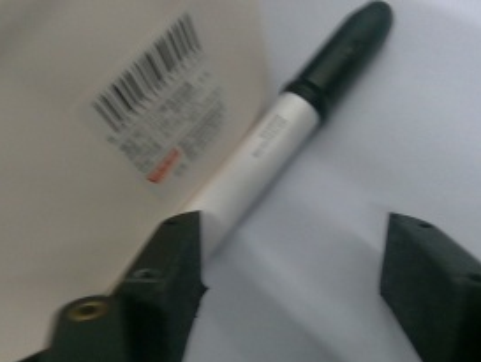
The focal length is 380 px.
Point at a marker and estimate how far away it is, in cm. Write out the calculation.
Position in the image: (282, 135)
Opposite edges: (272, 110), (305, 138)
Size in pixels = √((305 − 272)² + (138 − 110)²) = 43 px
Actual size ≈ 1.3 cm
Depth = focal length × actual size / size in pixels = 380 × 1.3 / 43 = 11.5 cm
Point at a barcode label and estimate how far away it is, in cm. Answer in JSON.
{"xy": [155, 99], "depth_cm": 7.4}
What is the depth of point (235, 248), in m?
0.115
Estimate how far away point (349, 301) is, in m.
0.105
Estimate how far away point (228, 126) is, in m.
0.101
